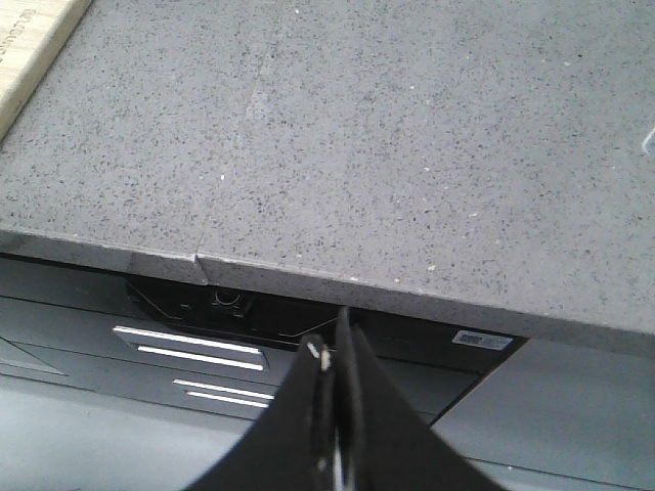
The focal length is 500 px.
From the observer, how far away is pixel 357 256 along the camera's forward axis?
30.2cm

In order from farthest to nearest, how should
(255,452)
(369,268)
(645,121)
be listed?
1. (645,121)
2. (369,268)
3. (255,452)

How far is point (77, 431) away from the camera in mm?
1033

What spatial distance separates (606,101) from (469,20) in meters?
0.122

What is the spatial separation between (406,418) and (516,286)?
0.235m

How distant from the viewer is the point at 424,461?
6.6 cm

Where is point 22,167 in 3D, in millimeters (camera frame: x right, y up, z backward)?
(-202, 44, -341)

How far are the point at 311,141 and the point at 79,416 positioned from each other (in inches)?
37.86

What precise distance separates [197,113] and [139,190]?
0.235 feet

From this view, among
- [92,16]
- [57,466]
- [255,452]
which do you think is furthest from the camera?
[57,466]

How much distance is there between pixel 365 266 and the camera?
298mm

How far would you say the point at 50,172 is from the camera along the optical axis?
13.31 inches

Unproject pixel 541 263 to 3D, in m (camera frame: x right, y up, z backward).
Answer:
(0.128, -0.018, -0.299)

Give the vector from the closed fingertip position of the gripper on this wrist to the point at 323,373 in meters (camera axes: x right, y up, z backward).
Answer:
(-0.003, 0.006, 0.023)

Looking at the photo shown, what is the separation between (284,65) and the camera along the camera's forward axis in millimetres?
381

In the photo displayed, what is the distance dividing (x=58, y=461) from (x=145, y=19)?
94.8cm

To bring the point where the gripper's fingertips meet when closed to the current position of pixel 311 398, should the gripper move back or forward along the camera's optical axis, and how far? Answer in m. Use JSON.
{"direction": "back", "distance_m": 0.032}

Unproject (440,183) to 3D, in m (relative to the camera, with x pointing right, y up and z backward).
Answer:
(0.075, 0.032, -0.327)

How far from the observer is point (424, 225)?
31.2 centimetres

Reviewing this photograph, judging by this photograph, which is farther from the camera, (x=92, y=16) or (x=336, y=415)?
(x=92, y=16)

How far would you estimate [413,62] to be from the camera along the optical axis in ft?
1.252

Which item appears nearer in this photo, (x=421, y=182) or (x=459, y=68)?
(x=421, y=182)

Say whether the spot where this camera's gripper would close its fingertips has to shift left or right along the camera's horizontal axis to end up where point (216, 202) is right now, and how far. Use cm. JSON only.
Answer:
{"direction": "left", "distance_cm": 7.2}

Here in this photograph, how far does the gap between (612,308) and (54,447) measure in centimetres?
108.9

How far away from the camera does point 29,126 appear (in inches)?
14.04

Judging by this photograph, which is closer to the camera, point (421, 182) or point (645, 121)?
point (421, 182)

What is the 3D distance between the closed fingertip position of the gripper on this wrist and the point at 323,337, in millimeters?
304
